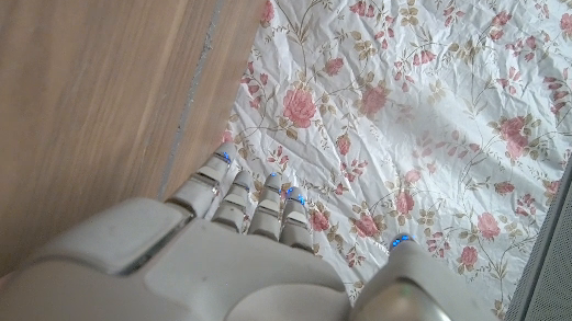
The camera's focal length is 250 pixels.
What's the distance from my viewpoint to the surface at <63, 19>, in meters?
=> 0.119 m.
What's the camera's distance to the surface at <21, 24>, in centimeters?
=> 10.3 cm.
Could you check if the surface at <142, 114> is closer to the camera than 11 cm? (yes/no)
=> No.
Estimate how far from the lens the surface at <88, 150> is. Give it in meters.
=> 0.158 m.
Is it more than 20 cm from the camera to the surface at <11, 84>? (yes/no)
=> No.
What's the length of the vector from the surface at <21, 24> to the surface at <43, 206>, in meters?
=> 0.087 m.
